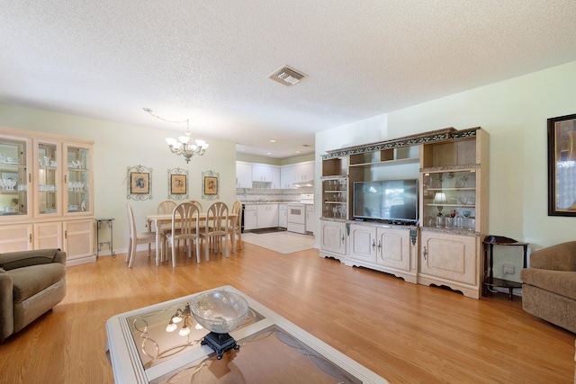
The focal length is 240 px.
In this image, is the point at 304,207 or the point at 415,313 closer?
the point at 415,313

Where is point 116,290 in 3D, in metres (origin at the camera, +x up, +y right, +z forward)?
(-1.21, -2.12, 2.98)

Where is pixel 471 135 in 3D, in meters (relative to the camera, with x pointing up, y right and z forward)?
(0.70, 2.25, 2.96)

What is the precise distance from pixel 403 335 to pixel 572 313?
1410mm

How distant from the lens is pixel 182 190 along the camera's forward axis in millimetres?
5609

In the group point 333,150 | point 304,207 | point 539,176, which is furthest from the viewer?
point 304,207

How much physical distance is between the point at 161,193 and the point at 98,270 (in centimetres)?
199

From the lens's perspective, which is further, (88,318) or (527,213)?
(527,213)

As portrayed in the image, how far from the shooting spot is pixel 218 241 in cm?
525

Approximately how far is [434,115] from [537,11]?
1.82 metres

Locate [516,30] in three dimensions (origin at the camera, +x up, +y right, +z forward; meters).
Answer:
(1.36, 1.92, 2.03)

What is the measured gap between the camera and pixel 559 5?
1772 mm

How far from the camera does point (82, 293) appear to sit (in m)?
2.87

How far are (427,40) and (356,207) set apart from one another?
267cm

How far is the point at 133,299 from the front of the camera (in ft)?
8.96

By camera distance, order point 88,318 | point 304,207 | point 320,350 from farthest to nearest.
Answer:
point 304,207 > point 88,318 > point 320,350

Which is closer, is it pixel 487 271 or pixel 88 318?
pixel 88 318

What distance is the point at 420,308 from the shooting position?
8.45 feet

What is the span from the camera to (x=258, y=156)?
8.98 metres

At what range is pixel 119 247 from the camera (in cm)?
479

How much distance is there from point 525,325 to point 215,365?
110 inches

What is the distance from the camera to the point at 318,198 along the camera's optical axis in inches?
217

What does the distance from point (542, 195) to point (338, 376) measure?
322cm
